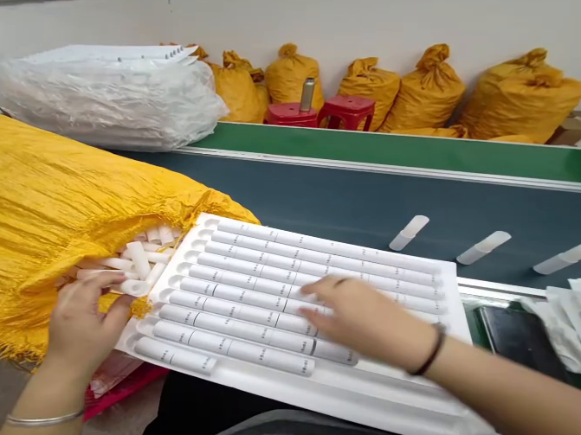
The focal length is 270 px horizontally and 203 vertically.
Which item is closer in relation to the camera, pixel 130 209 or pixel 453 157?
pixel 130 209

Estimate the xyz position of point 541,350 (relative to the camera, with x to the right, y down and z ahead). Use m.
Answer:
(0.363, 0.263, 0.429)

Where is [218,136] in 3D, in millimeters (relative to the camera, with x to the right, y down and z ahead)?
(-237, -341, 899)

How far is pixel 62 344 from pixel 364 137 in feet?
3.206

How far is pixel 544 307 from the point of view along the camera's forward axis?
0.457 metres

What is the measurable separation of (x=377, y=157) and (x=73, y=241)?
0.878 metres

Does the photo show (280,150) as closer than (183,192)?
No

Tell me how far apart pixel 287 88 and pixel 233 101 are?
468mm

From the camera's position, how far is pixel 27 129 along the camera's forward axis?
0.524 metres

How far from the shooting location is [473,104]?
2.192 m

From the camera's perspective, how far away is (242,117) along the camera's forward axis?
1940 mm

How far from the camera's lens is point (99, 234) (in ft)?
1.345

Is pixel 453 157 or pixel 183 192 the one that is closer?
pixel 183 192

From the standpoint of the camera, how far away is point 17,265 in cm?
34.9

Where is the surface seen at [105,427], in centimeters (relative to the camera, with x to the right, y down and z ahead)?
(-57.2, 87.2, 65.9)

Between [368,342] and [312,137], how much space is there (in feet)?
2.811

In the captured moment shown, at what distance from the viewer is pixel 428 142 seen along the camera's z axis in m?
0.949

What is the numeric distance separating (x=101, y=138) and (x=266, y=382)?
2.743 ft

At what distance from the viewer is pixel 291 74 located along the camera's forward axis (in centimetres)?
204.3

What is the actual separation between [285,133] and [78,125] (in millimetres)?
586

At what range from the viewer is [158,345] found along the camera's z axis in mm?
291
